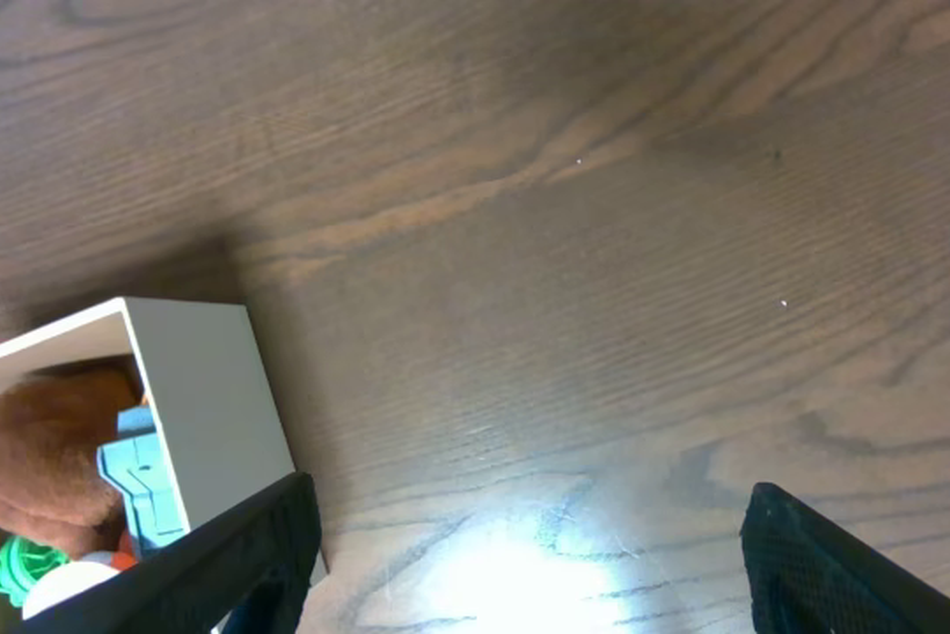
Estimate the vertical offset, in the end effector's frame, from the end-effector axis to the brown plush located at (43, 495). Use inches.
down: 6 in
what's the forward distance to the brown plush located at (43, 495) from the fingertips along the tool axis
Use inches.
6 in
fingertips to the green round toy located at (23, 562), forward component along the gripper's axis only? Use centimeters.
17 cm
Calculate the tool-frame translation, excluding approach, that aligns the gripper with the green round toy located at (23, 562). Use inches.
left: 12 in, then down: 8 in
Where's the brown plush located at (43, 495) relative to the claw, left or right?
left
